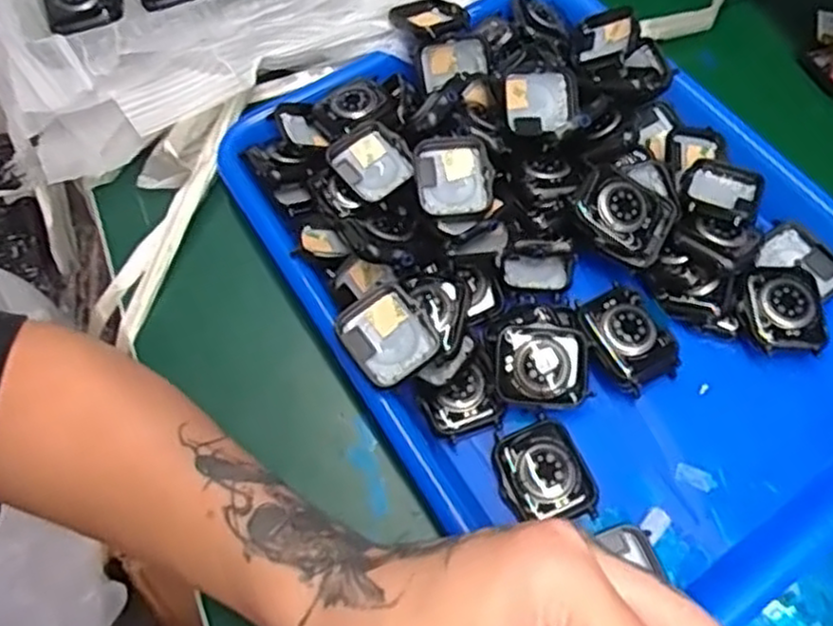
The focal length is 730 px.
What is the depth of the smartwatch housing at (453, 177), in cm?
36.8
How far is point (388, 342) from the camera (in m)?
0.328
